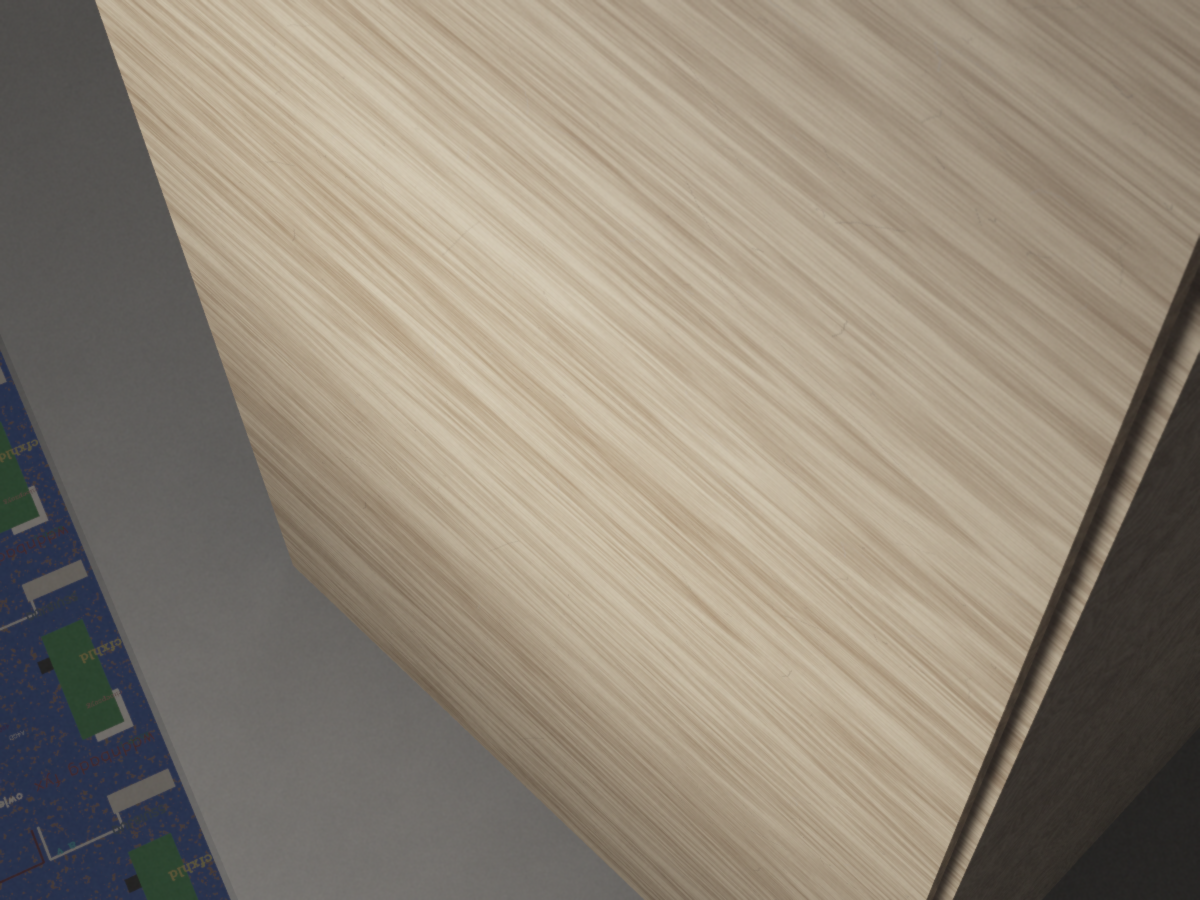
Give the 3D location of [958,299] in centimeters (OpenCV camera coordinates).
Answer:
(4.3, -1.8, 28.7)

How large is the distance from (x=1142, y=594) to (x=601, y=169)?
0.110 m

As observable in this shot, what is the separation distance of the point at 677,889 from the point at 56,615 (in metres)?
0.960

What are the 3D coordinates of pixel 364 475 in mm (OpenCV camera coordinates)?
(-57, 6, 580)

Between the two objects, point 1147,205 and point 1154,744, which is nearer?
point 1147,205

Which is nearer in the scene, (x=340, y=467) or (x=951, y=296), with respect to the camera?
(x=951, y=296)

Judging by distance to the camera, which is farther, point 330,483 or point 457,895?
point 457,895

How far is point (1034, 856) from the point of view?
0.558 metres

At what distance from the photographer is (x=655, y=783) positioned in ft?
1.893

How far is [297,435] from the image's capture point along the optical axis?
0.604m

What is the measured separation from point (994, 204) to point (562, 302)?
135mm

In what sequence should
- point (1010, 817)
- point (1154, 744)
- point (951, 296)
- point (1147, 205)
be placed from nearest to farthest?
point (1147, 205) < point (951, 296) < point (1010, 817) < point (1154, 744)

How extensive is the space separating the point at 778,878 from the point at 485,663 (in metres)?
0.111

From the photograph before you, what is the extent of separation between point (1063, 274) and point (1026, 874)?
33.8 centimetres

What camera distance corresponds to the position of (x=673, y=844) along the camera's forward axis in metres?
0.609

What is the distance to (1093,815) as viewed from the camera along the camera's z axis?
615 millimetres

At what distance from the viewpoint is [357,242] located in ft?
1.484

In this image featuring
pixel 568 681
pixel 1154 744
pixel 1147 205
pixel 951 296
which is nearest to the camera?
pixel 1147 205

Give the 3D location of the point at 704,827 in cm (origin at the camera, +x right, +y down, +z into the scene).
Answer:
(2.5, 9.0, 57.1)

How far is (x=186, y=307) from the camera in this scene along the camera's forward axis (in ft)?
2.531

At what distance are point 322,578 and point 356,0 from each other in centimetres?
36.4

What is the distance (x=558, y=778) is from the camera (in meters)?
0.658

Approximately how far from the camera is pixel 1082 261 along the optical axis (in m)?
0.260
